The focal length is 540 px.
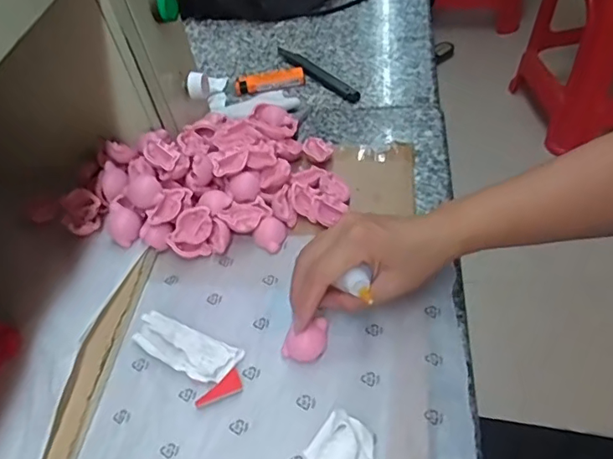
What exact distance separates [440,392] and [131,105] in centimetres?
33.5

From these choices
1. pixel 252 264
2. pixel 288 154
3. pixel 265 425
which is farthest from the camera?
pixel 288 154

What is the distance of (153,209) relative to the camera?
1.473ft

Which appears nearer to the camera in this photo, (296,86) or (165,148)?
(165,148)

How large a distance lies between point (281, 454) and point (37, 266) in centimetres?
27.6

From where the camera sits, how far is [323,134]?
56.3 cm

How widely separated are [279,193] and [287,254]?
0.054m

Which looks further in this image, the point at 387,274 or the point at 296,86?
the point at 296,86

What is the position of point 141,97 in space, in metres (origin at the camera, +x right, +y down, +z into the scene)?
(-0.139, -0.111, 0.453)

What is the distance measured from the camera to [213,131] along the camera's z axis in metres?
0.516

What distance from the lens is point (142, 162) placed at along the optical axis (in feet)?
1.517

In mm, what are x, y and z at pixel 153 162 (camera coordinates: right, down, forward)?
(-130, -57, 456)

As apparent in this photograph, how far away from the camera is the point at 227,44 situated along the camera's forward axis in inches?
28.37

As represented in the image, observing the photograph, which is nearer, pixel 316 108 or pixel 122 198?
pixel 122 198

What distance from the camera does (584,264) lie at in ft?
1.389

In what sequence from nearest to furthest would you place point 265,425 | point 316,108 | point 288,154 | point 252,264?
point 265,425 → point 252,264 → point 288,154 → point 316,108

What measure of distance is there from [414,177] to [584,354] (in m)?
0.210

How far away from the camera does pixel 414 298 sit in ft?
1.306

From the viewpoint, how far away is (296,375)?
0.369 meters

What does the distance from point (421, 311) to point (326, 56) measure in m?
0.391

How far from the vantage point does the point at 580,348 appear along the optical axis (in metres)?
0.458

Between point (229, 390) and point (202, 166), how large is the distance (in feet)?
0.620

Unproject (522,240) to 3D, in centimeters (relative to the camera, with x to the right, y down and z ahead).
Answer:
(15.8, 0.8, 39.2)
